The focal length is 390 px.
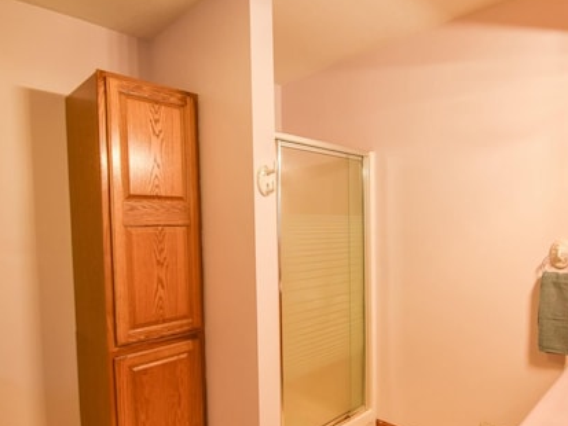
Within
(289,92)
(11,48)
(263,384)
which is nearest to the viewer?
(263,384)

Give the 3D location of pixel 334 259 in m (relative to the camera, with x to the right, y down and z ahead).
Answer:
(0.31, 0.28, 2.26)

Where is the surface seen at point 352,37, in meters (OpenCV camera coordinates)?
(0.41, -1.00, 2.29)

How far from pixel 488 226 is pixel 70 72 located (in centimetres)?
229

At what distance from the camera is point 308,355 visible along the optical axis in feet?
6.97

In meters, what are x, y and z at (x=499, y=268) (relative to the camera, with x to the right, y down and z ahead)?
(1.08, 0.28, 1.82)

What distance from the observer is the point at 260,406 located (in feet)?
5.43

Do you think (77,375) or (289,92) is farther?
(289,92)

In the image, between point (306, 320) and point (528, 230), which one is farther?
point (306, 320)

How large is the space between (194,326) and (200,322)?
3 centimetres

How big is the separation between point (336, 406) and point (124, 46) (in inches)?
95.8

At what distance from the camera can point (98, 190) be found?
177 cm

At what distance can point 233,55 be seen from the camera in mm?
1801

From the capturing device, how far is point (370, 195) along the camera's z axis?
236cm

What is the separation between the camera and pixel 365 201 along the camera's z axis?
236 cm

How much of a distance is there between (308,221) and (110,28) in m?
1.51

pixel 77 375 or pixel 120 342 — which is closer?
pixel 120 342

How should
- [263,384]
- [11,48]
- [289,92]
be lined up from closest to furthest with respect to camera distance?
[263,384]
[11,48]
[289,92]

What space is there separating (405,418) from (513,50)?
2084 mm

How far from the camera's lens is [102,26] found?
2295 millimetres

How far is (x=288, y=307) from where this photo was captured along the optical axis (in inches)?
78.5

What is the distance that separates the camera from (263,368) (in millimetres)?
1677

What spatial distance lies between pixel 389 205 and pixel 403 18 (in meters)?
1.00
